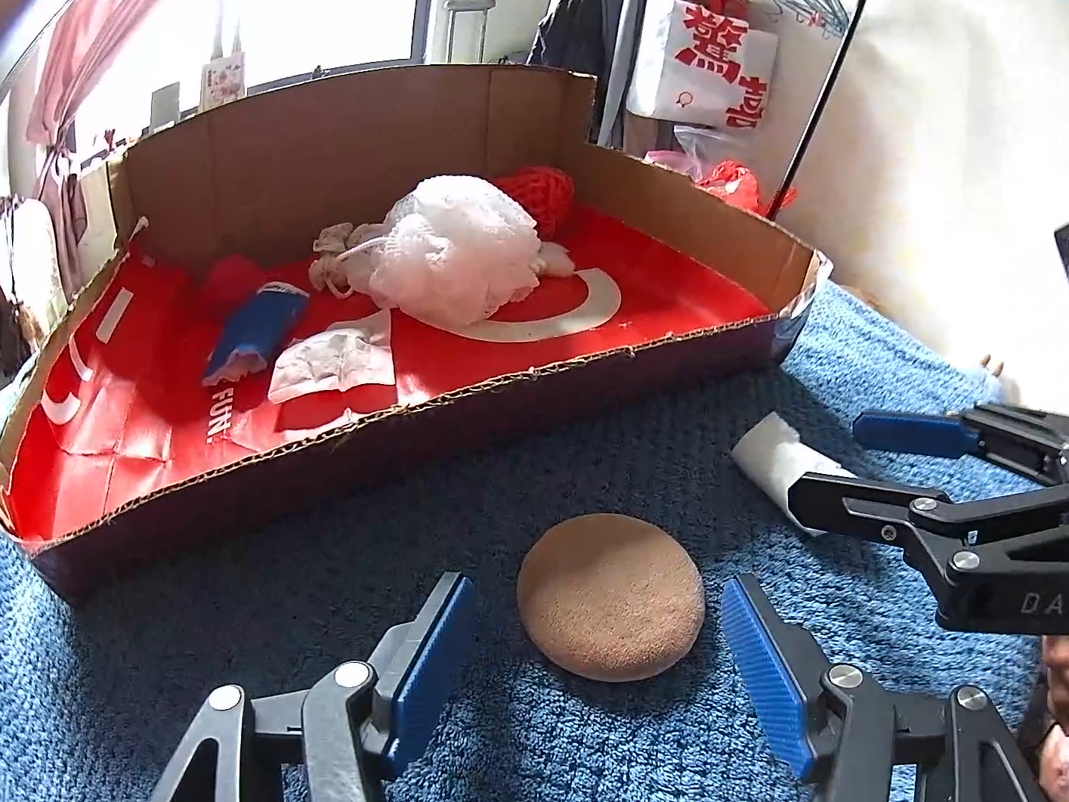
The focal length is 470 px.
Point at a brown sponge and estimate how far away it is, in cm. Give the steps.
Position in the image: (610, 595)
Endpoints: (517, 597), (702, 597)
Size in the image = 702 − 517 = 185 px
True size ≈ 5.3 cm
Distance from the camera = focal length × true size / size in the image = 470 × 5.3 / 185 = 13.5 cm
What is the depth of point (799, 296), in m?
0.197
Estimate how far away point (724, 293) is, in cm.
25.2
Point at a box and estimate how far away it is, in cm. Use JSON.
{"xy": [282, 155], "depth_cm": 21.2}
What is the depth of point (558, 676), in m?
0.117
